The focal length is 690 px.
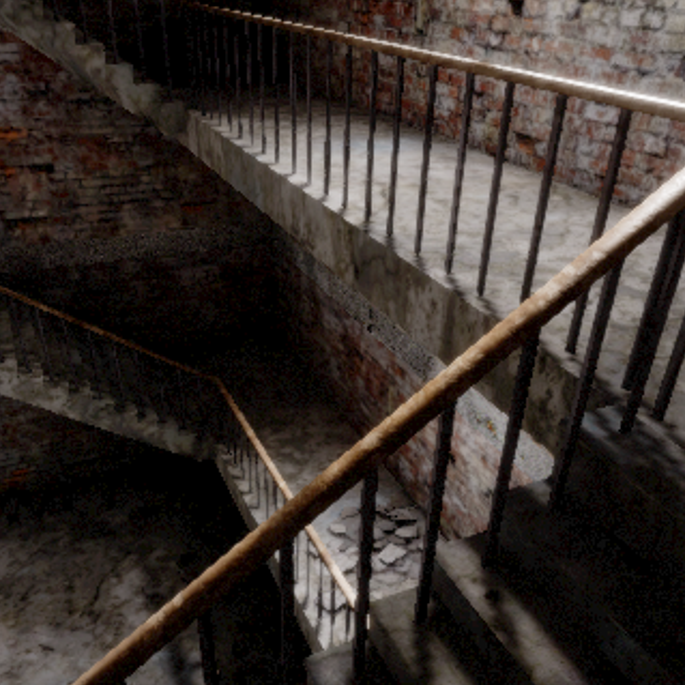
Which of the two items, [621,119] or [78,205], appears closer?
[621,119]

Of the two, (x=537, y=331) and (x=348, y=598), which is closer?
(x=537, y=331)

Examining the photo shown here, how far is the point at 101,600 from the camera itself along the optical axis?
26.0 ft

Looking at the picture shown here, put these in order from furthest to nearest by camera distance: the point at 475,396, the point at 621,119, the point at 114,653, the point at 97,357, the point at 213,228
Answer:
the point at 213,228 > the point at 97,357 > the point at 475,396 > the point at 621,119 > the point at 114,653

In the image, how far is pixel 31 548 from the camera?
867cm

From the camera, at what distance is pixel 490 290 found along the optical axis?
281cm

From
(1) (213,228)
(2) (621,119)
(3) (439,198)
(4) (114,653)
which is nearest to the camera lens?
(4) (114,653)

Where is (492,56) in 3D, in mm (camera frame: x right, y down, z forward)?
(1016, -1877, 4876)

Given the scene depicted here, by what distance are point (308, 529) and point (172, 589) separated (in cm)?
357

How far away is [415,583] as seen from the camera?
5938 millimetres

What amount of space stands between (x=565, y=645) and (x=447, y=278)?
1633 millimetres

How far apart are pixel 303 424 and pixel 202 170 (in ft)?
11.2

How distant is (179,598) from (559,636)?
964mm

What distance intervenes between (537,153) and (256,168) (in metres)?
1.83

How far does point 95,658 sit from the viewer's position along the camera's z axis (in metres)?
7.18

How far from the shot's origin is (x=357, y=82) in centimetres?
671

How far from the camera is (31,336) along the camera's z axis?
7404mm

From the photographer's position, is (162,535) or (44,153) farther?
(162,535)

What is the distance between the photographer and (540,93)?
4501mm

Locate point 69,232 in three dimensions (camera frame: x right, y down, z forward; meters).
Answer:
(-3.27, -1.26, 8.57)

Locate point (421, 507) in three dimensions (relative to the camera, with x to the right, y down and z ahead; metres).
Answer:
(0.81, 1.71, 6.82)

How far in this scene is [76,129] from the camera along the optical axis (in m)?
8.18

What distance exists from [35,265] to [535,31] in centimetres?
644
